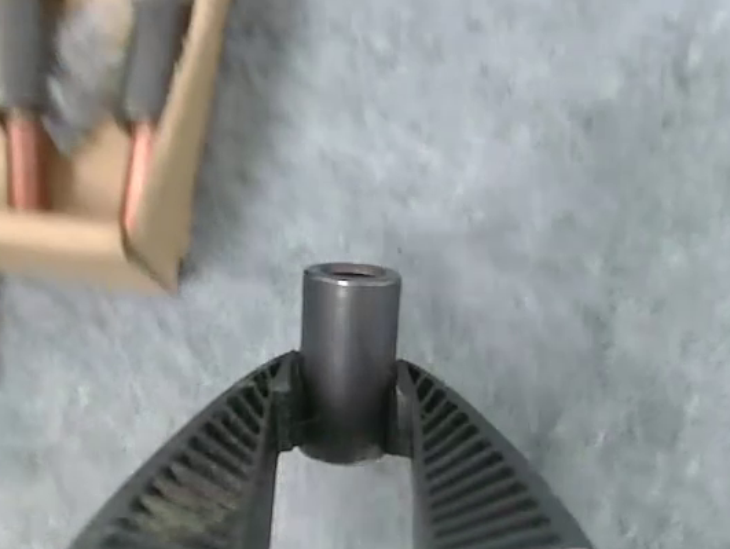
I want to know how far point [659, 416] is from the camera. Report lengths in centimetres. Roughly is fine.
About 15 cm.
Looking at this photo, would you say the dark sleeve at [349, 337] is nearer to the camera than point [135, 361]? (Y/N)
Y.
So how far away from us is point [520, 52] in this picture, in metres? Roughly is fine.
About 0.19 m.
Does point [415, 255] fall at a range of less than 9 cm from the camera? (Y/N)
N.
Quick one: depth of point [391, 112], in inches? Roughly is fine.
About 7 in.
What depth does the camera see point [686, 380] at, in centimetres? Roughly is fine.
About 16 cm.
